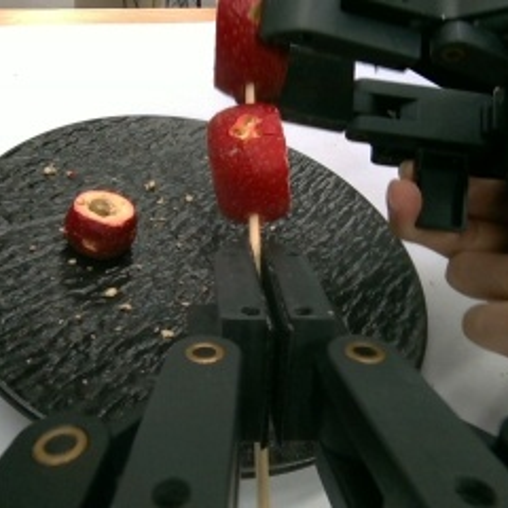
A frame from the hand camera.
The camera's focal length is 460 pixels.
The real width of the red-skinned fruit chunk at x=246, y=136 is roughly 0.018 metres.
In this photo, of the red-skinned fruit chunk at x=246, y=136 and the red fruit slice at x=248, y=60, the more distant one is the red fruit slice.
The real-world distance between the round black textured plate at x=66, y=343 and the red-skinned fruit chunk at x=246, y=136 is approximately 0.104 metres.
